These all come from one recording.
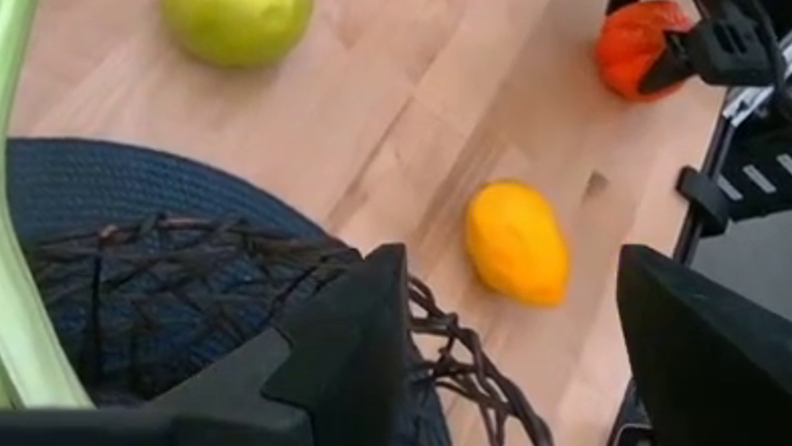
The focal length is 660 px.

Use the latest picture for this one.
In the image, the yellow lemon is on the right.
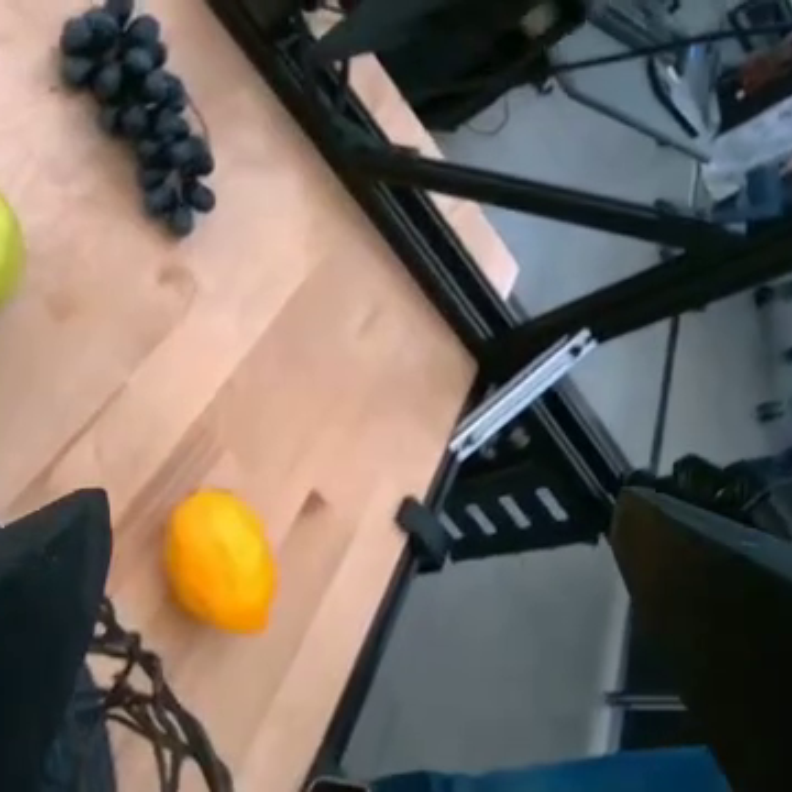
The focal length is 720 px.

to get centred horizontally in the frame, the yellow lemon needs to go right.
